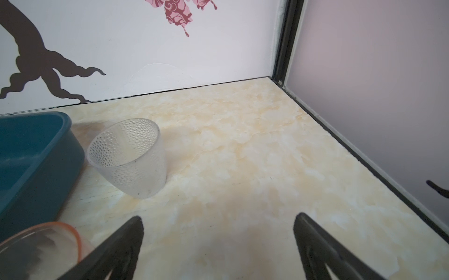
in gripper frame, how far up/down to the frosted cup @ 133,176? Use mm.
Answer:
Down by 20 mm
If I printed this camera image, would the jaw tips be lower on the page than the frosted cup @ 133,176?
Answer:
Yes
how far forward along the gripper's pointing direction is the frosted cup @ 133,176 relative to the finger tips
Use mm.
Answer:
62 mm
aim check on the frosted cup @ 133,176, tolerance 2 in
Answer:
No
